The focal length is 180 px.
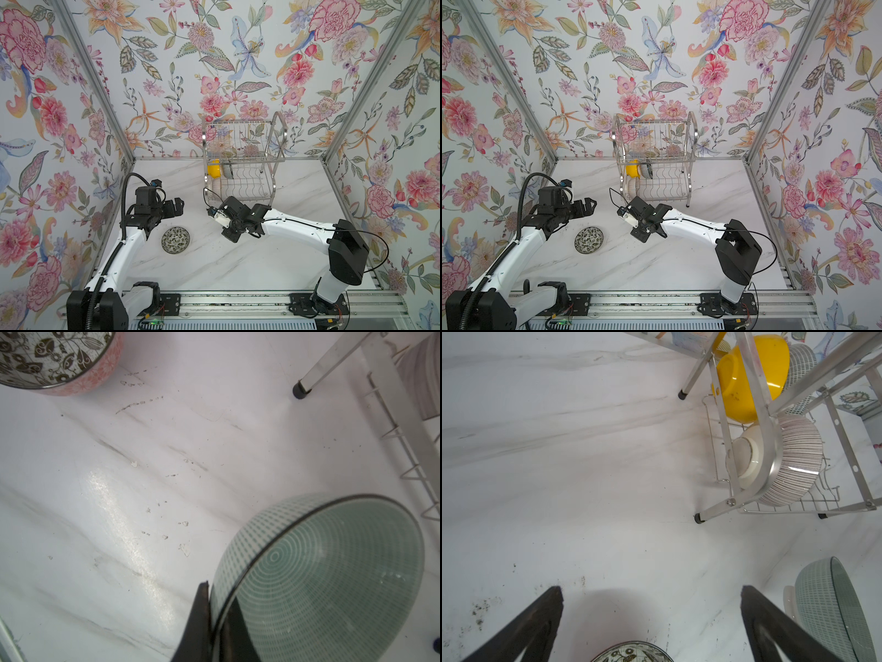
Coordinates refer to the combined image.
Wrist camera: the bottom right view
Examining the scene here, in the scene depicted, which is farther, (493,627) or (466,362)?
(466,362)

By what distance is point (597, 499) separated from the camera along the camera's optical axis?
25.2 centimetres

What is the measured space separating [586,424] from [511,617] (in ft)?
0.80

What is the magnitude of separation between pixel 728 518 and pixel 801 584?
127 mm

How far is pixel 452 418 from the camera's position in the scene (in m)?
0.21

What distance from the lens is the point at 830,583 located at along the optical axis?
20.2cm

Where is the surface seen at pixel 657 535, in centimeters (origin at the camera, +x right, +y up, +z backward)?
(-0.8, -5.3, -27.1)

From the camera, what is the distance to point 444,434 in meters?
0.20

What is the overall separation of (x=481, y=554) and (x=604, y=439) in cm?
19.7

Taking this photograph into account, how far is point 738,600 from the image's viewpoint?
29.2cm

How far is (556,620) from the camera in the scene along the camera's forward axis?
0.09 meters

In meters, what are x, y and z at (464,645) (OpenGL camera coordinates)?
(-0.188, -0.132, -0.169)

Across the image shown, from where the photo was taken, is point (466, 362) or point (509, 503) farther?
point (466, 362)

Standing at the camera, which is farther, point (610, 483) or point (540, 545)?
point (610, 483)

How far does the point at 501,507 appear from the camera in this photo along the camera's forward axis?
0.680 feet

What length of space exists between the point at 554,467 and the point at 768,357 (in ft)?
1.00

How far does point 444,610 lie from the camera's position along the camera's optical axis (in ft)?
0.55
